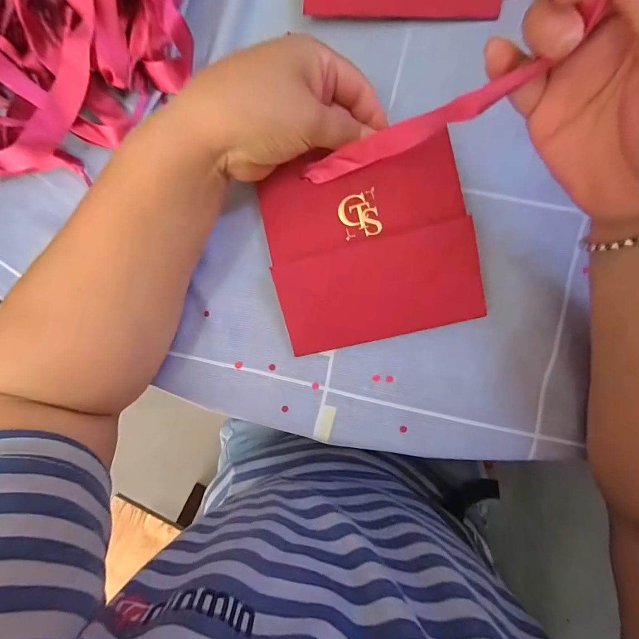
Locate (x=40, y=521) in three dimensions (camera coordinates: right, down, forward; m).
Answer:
(-0.143, 0.104, 0.173)

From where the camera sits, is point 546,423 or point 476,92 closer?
point 476,92

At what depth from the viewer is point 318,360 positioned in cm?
25.7

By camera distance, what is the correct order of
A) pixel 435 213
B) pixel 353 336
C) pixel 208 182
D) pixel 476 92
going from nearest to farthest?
1. pixel 476 92
2. pixel 208 182
3. pixel 435 213
4. pixel 353 336

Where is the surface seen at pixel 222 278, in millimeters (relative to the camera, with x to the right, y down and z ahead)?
(-75, -32, 261)

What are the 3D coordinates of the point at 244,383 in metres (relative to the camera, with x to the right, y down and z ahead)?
(-0.061, 0.052, 0.272)

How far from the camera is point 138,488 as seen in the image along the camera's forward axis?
646mm

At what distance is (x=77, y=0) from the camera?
0.23 meters

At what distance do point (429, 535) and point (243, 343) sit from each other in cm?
20.4

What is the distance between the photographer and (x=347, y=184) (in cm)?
23.2

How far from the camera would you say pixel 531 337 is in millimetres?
246

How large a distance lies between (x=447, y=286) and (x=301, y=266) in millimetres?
104

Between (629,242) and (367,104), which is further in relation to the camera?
(367,104)

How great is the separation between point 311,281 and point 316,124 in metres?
0.10

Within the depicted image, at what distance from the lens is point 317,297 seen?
9.77 inches

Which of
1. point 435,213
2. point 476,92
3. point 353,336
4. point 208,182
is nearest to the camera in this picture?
point 476,92

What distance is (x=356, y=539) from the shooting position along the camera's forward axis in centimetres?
23.4

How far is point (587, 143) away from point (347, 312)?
16.0cm

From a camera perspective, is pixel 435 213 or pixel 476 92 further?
pixel 435 213

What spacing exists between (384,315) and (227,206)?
0.476 ft

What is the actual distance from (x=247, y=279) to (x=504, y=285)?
7.54 inches

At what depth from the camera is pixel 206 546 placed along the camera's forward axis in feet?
0.74

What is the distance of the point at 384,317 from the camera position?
248 mm
